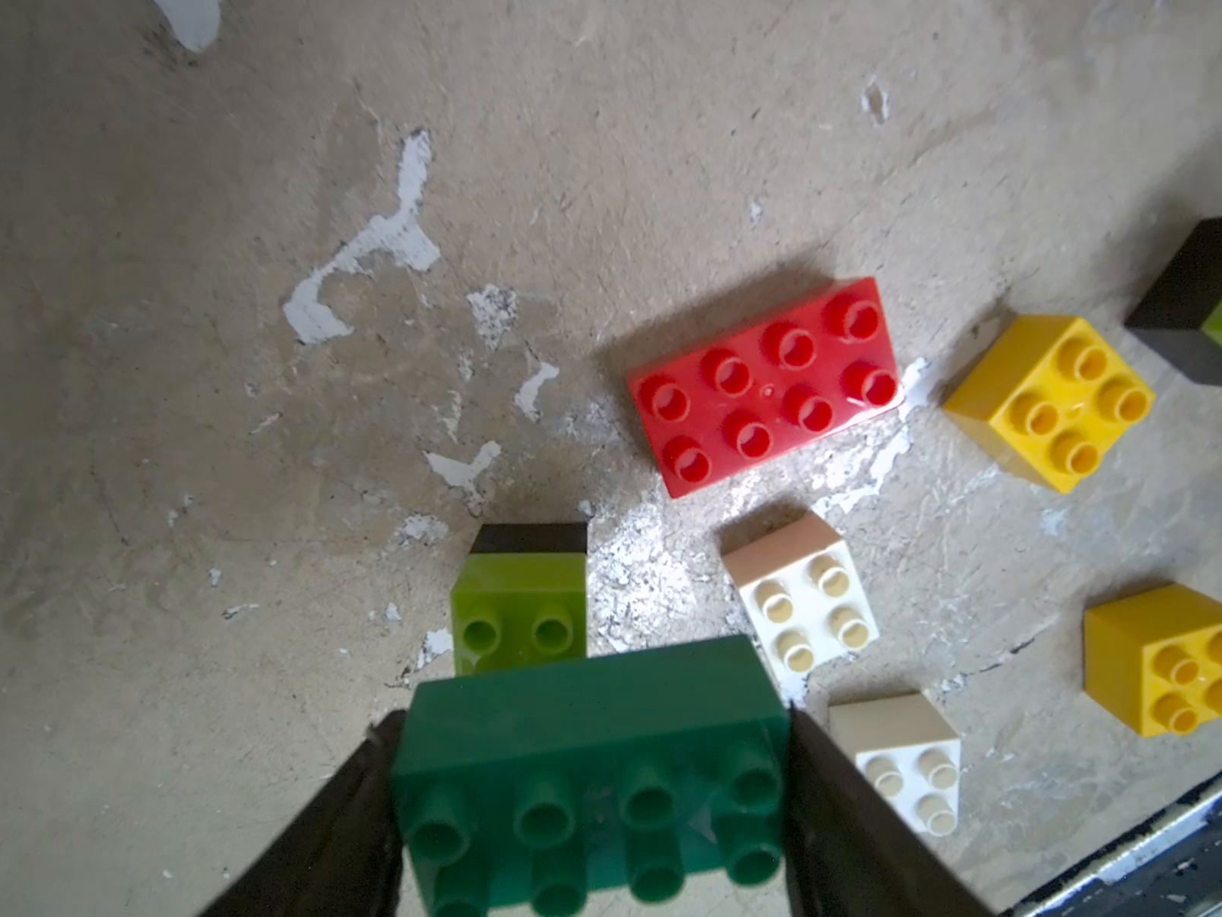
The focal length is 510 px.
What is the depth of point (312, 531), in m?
0.154
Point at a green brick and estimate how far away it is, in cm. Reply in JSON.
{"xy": [586, 775], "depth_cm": 7.8}
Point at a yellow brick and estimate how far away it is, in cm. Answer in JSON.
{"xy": [1049, 399], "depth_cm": 12.9}
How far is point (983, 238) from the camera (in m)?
0.140
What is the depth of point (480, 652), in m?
0.116
